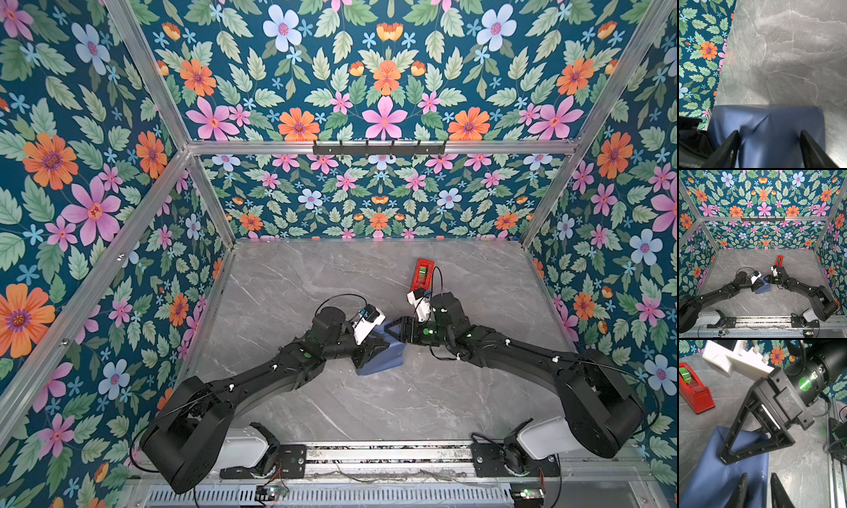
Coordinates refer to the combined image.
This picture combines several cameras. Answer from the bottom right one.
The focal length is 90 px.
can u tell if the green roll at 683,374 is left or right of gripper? left
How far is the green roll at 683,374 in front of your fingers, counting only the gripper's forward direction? about 237 mm
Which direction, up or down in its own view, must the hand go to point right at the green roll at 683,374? up
